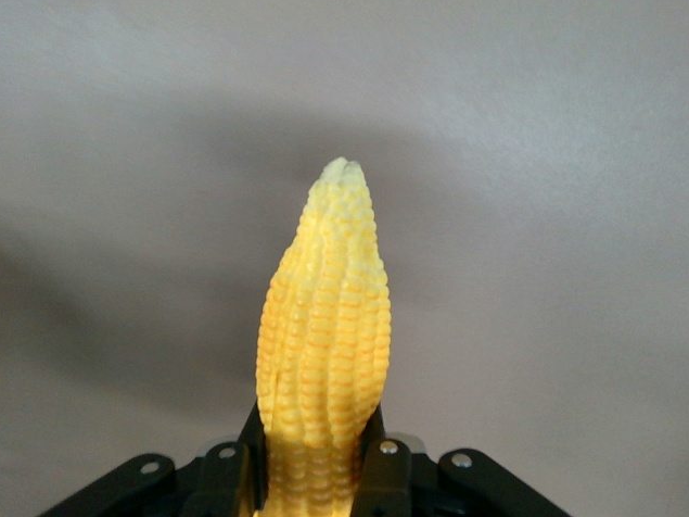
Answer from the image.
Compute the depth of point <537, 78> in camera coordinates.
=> 25.3 cm
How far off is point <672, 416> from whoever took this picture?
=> 29.2 cm
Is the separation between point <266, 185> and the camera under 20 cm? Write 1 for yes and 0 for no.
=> 0
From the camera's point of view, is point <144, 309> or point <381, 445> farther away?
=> Point <144, 309>
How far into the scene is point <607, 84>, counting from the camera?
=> 24.7 cm
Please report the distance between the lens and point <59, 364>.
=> 37.8 cm
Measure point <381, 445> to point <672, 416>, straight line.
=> 28.8 cm
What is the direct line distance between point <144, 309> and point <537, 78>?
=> 33.3 cm
